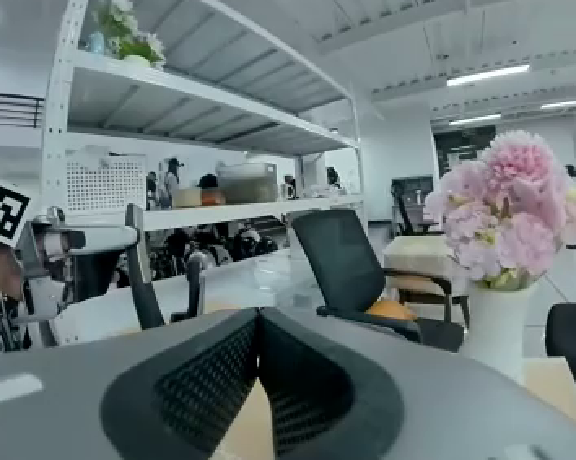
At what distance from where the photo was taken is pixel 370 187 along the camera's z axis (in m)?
5.32

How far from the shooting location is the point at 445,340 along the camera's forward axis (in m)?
0.91

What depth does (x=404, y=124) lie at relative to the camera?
4694 mm

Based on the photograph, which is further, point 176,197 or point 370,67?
point 370,67

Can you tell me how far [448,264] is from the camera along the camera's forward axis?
1.34 meters

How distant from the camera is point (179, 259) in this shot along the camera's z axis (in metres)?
1.60

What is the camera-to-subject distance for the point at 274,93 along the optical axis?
66.58 inches

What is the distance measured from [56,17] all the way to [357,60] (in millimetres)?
4964

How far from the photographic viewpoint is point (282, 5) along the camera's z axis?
1.76m

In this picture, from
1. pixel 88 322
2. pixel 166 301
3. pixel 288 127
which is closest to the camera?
pixel 88 322

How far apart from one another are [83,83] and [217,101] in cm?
44.3

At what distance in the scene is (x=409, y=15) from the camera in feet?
5.94

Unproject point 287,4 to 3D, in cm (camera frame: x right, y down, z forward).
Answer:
(4.5, -212.4, 175.0)

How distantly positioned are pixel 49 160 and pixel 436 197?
2.249ft

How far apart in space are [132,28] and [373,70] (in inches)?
144.29

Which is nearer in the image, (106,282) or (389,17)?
(106,282)

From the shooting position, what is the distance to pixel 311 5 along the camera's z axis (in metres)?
1.80

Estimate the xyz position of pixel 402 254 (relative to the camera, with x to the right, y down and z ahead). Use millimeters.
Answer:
(709, 164, 1491)

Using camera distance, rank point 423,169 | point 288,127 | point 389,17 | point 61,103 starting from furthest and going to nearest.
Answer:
point 423,169 → point 389,17 → point 288,127 → point 61,103

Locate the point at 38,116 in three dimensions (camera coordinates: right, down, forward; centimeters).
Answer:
(-599.9, -250.5, 375.3)

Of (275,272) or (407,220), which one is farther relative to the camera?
(407,220)

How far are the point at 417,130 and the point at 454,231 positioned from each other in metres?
5.51

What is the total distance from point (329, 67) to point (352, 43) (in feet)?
2.21
